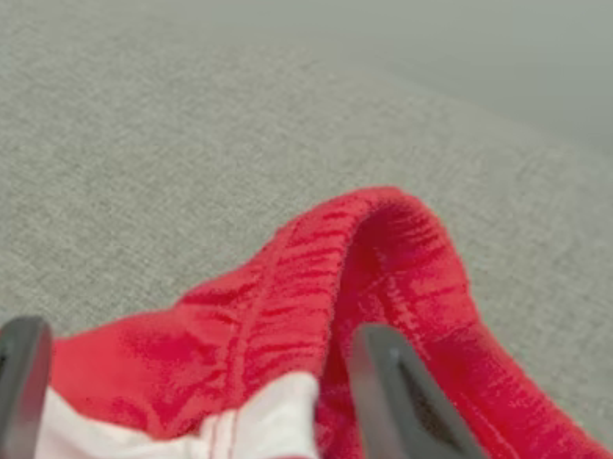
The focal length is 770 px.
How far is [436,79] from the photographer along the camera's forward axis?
61.3 centimetres

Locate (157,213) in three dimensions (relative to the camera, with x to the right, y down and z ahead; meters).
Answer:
(-0.046, -0.005, 0.233)

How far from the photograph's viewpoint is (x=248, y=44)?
1.102 feet

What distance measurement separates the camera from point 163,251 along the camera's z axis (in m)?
0.220

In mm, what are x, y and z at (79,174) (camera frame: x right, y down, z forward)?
(-74, -18, 244)

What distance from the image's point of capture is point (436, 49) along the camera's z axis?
60.2 centimetres

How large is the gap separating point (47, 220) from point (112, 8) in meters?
0.152

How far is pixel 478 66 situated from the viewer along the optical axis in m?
0.591

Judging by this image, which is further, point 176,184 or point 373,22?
point 373,22

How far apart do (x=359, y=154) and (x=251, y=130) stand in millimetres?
39

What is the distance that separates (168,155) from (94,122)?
0.033m

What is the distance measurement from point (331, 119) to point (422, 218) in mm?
130

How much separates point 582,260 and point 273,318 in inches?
5.49

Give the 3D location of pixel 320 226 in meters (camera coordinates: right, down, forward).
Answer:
(0.002, -0.001, 0.149)

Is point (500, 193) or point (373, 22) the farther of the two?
point (373, 22)

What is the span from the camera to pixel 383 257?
0.167 m

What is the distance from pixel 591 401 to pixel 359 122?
13.4 centimetres

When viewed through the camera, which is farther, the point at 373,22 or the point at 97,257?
the point at 373,22

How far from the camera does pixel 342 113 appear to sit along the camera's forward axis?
0.959ft

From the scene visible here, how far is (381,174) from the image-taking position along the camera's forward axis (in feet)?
0.859

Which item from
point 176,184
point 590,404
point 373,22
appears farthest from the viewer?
point 373,22

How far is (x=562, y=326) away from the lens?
21.7cm

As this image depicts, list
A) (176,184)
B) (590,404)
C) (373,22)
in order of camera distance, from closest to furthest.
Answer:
(590,404) < (176,184) < (373,22)
